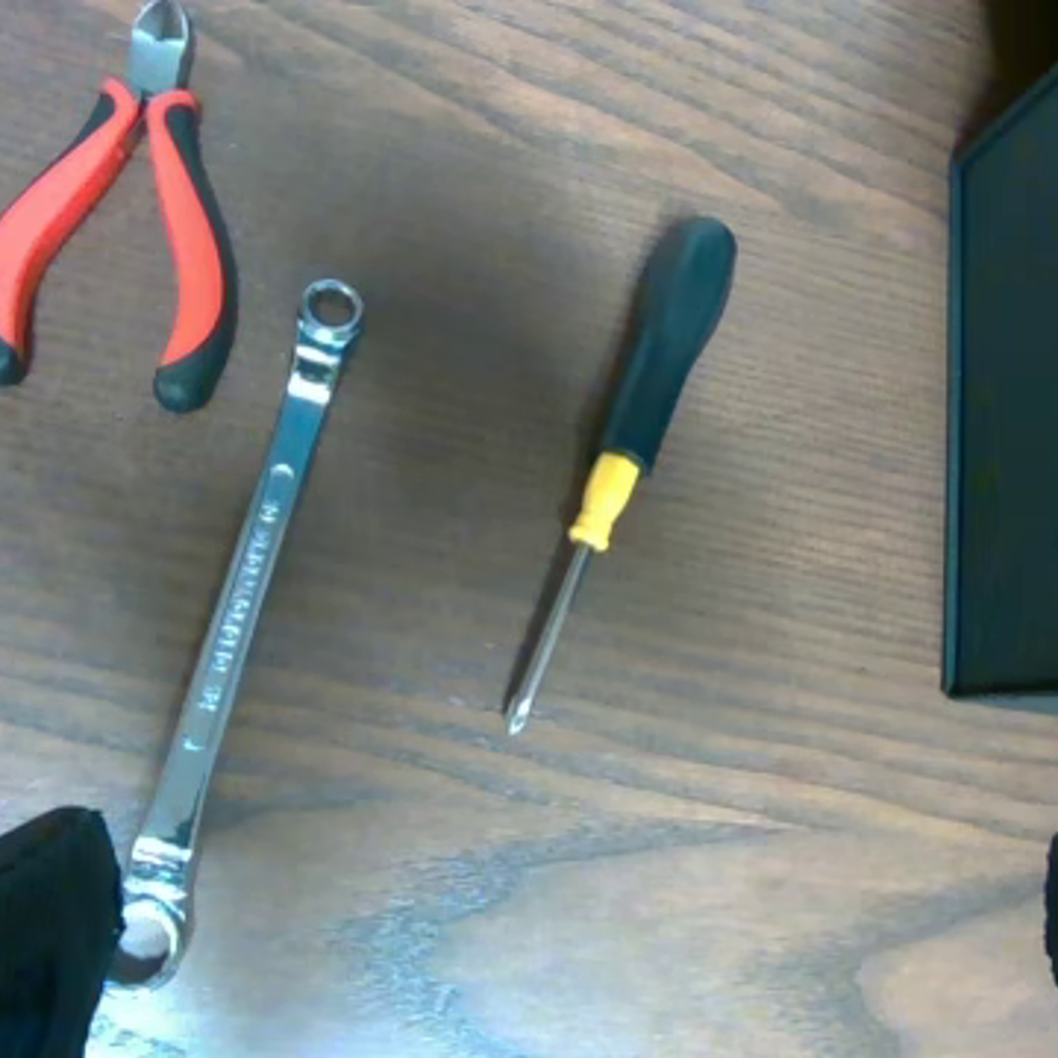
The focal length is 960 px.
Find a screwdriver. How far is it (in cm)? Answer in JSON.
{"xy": [686, 280], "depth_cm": 25.8}
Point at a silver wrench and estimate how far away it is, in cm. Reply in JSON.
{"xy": [157, 880], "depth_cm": 20.3}
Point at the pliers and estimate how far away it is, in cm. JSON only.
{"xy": [39, 221], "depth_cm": 22.0}
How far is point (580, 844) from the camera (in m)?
0.23
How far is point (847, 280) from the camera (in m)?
0.29
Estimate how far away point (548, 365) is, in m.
0.26
